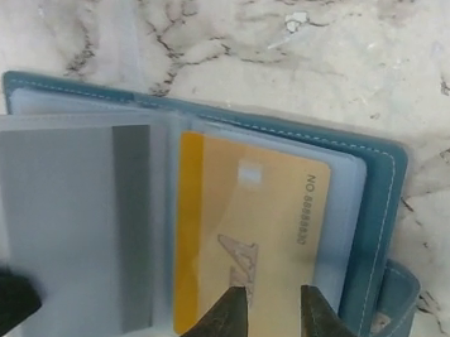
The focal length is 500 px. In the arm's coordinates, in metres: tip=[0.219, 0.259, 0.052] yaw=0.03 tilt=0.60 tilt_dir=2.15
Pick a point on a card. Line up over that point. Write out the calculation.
Card: pixel (252, 201)
Where the gripper would land: (301, 263)
Gap right in the picture ≈ -0.016 m
Gap up in the picture ≈ 0.021 m
Picture right, in the arm's axes = (cos(yaw), sin(yaw)) = (cos(0.03), sin(0.03)) = (1.000, 0.030)
Picture up, in the arm's axes = (-sin(yaw), cos(yaw)) = (-0.030, 1.000)
Move = gap right * picture right + gap up * picture up = -0.016 * (1.000, 0.030) + 0.021 * (-0.030, 1.000) = (-0.017, 0.021) m
Target = tip + move = (0.219, 0.259) + (-0.017, 0.021) = (0.202, 0.280) m
Distance to move = sqrt((-0.017)^2 + 0.021^2) = 0.027 m
Lined up already (within 0.02 m)? 0.027 >= 0.02, so no
